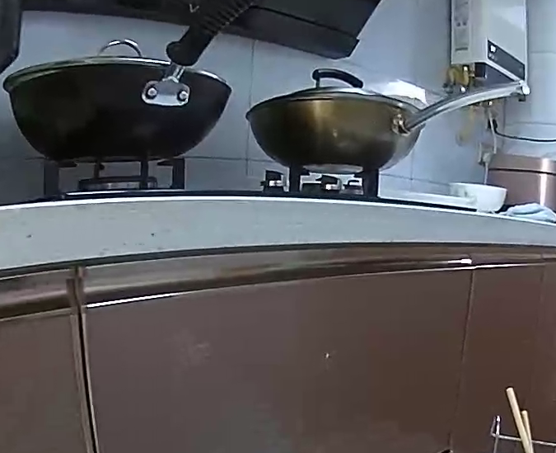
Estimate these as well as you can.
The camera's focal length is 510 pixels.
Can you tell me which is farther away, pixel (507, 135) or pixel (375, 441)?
pixel (507, 135)
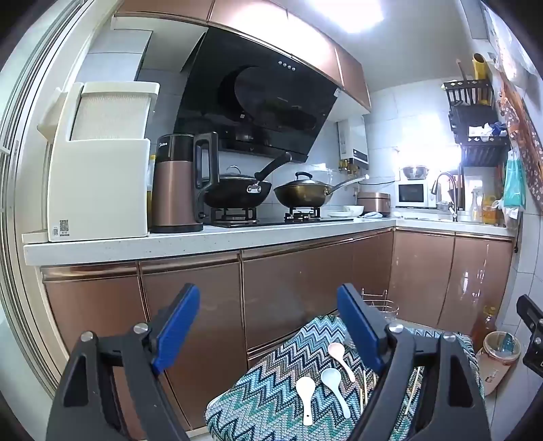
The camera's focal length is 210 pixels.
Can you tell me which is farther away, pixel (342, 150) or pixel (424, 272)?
pixel (342, 150)
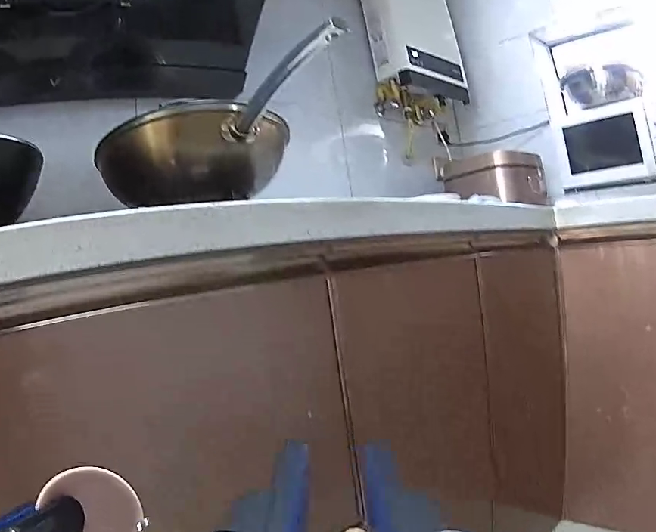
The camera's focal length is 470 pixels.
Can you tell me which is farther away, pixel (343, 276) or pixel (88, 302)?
pixel (343, 276)
